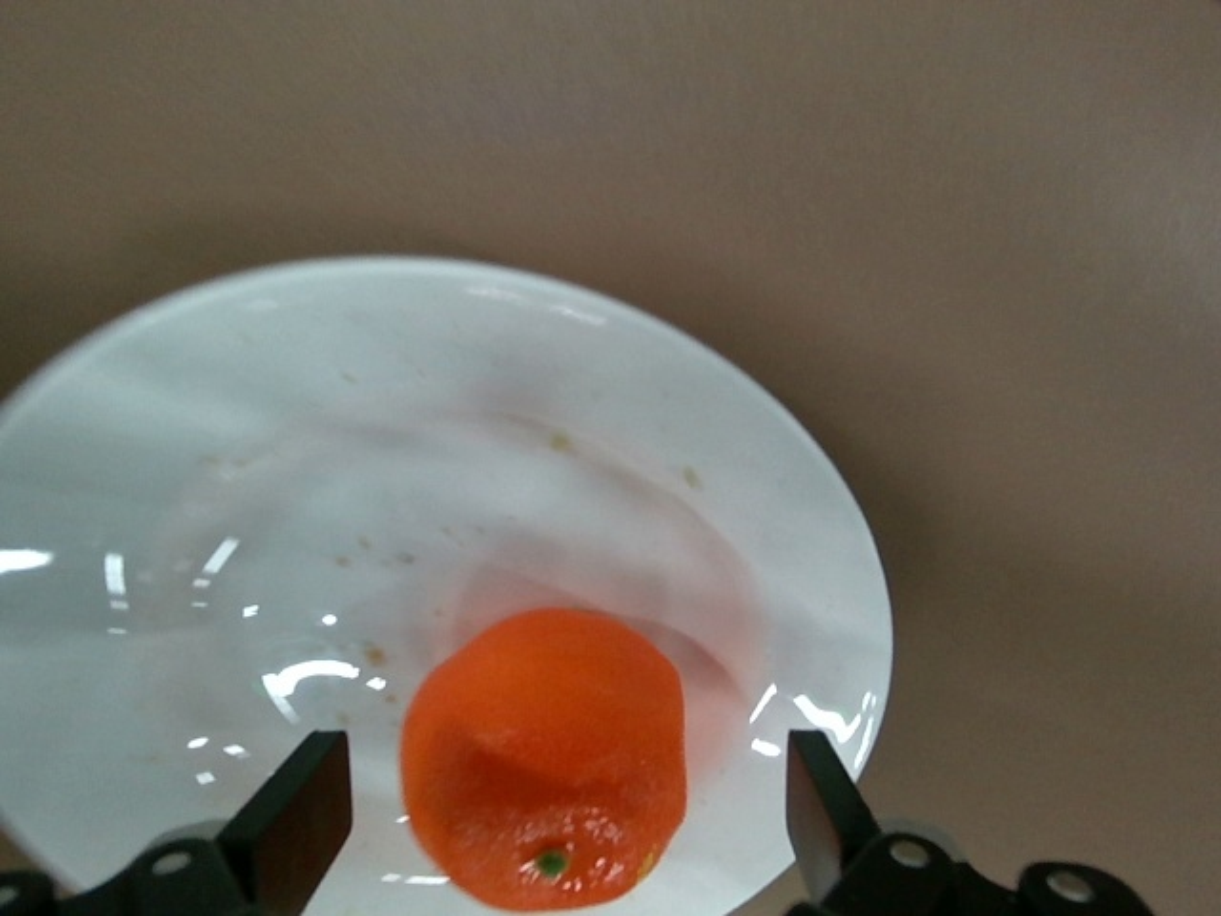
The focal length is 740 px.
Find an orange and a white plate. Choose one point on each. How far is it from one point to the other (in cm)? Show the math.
Orange: pixel (548, 754), depth ≈ 16.5 cm
White plate: pixel (229, 439), depth ≈ 16.8 cm
Offset across the image ≈ 10.2 cm
Depth offset = 16.8 - 16.5 = 0.3 cm
Distance = sqrt(offset across the image^2 + depth offset^2) = sqrt(10.2^2 + 0.3^2) = 10.2 cm
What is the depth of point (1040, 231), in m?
0.18
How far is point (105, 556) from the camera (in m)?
0.18
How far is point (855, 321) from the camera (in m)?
0.18
